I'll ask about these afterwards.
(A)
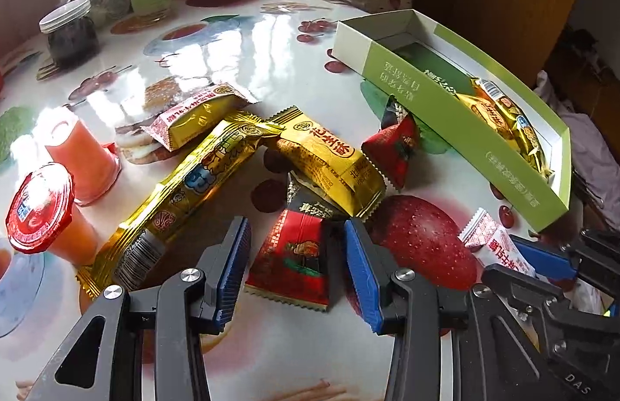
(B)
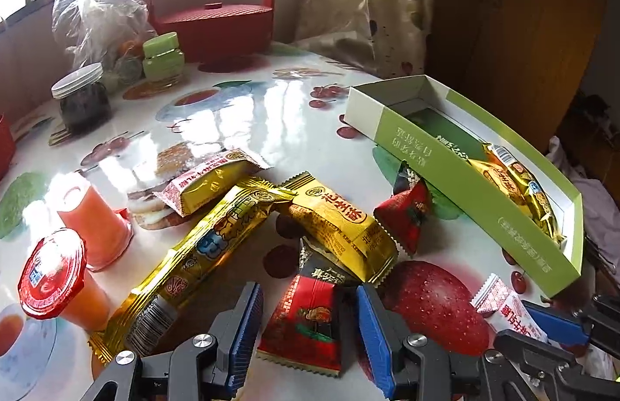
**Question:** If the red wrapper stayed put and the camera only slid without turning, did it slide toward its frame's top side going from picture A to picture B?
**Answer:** yes

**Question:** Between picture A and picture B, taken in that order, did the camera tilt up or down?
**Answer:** up

